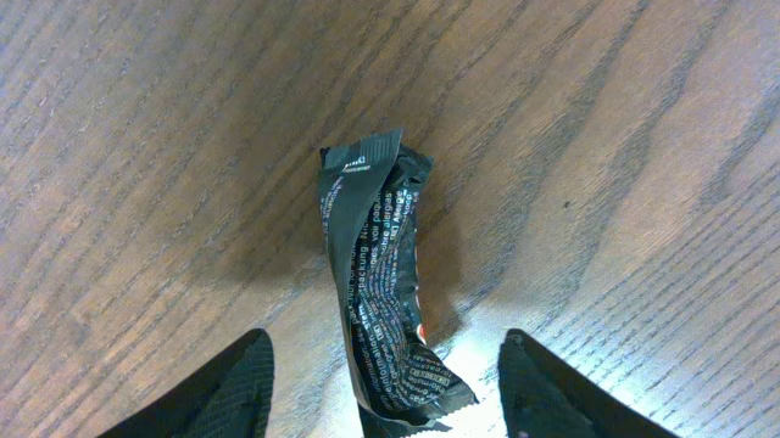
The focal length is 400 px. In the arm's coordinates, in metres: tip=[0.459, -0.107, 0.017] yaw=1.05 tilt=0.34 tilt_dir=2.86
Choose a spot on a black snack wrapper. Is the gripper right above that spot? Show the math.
Black snack wrapper: at (410, 391)
Spot straight below the gripper: (386, 358)
Gap right in the image ~ 0.006 m
Gap up in the image ~ -0.008 m
Image right, in the arm's axes = (cos(yaw), sin(yaw)) = (cos(1.05), sin(1.05)) = (0.498, 0.867)
Image up, in the arm's axes = (-sin(yaw), cos(yaw)) = (-0.867, 0.498)
Move = gap right * image right + gap up * image up = 0.006 * (0.498, 0.867) + (-0.008) * (-0.867, 0.498) = (0.010, 0.001) m
Target = tip + move = (0.459, -0.107) + (0.010, 0.001) = (0.469, -0.106) m
Distance to move = sqrt(0.010**2 + 0.001**2) = 0.010 m
Lined up (within 0.02 m)? 0.010 < 0.02, so yes
